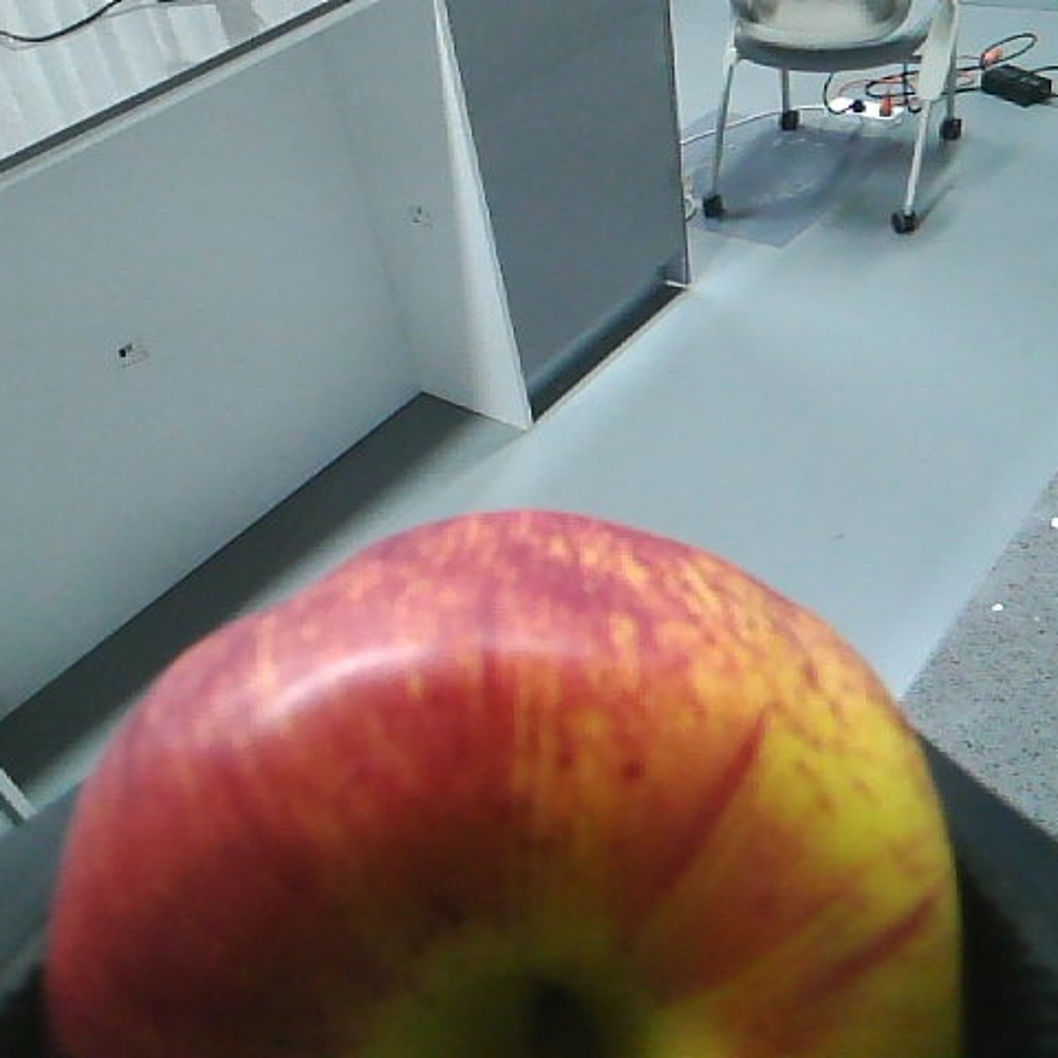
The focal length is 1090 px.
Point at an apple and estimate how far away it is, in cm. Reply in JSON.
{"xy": [536, 787], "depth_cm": 7.1}
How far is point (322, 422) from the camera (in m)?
2.224
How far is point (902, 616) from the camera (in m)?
1.730
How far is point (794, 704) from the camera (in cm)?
7.9
